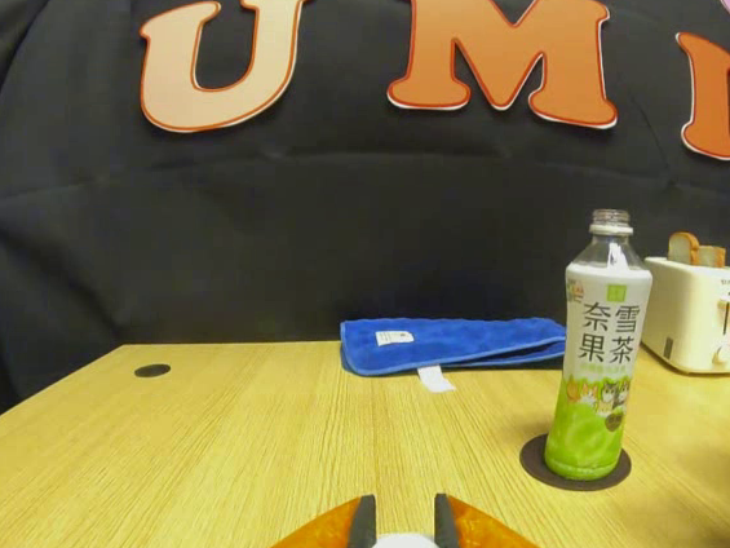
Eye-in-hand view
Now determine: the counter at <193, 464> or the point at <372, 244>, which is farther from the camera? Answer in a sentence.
Of the counter at <193, 464> and the point at <372, 244>, the one sitting further away is the point at <372, 244>.
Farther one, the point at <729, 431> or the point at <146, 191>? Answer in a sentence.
Comparing the point at <146, 191> and the point at <729, 431>, the more distant object is the point at <146, 191>.
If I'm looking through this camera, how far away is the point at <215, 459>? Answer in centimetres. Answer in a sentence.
The distance between the lens and the point at <215, 459> is 31.5 centimeters.
